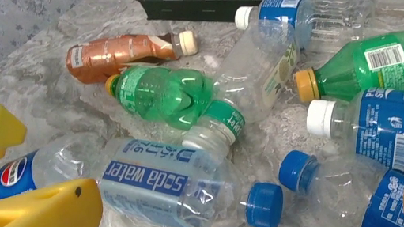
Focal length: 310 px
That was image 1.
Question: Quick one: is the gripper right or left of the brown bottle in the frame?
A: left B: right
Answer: B: right

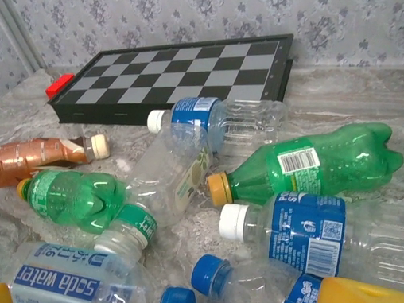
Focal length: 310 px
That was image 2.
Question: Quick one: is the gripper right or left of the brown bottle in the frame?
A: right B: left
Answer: A: right

